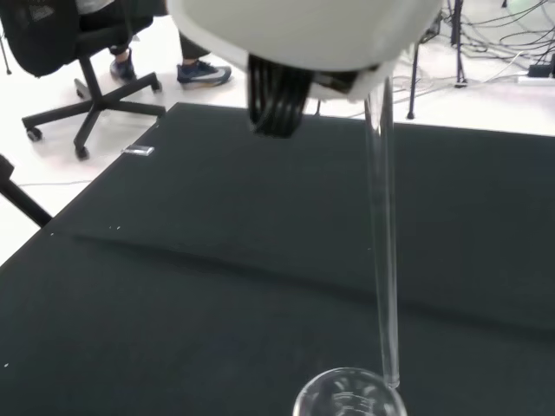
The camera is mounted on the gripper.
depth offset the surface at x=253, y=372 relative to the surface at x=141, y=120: -1.9 metres
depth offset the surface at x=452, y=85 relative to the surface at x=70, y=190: 0.4 metres
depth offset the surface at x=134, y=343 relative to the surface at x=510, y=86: -1.9 metres
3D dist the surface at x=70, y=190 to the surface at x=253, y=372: 1.8 metres
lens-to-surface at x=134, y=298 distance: 0.5 metres
